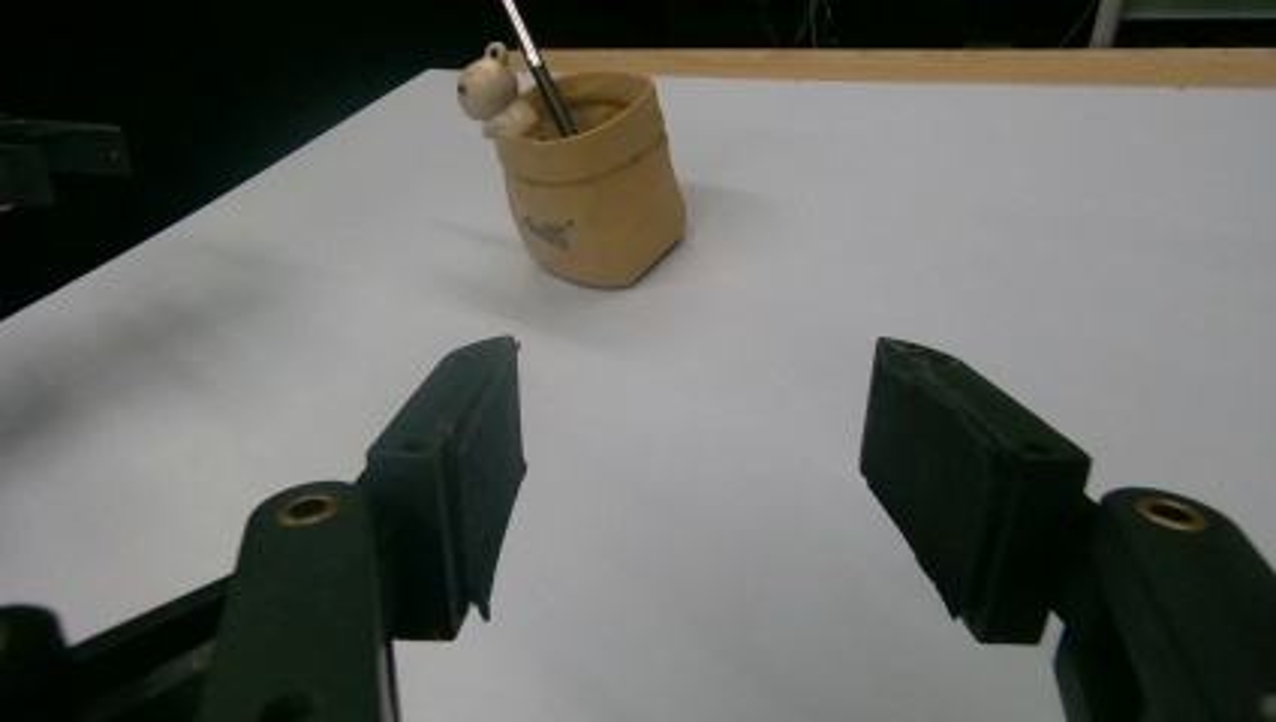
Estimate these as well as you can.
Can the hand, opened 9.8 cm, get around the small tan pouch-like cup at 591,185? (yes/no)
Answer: yes
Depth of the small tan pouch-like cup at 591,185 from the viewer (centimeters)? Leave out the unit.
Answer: 26.9
